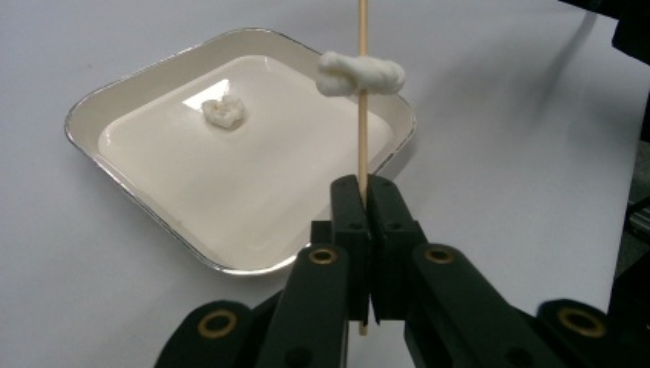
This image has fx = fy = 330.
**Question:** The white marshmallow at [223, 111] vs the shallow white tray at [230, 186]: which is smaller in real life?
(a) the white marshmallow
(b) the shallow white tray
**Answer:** a

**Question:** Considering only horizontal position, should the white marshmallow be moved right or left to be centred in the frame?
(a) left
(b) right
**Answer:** b

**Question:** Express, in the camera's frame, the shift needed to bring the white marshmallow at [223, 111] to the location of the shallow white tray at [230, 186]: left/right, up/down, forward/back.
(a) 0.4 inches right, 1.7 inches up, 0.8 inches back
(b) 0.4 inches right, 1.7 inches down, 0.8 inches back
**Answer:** b

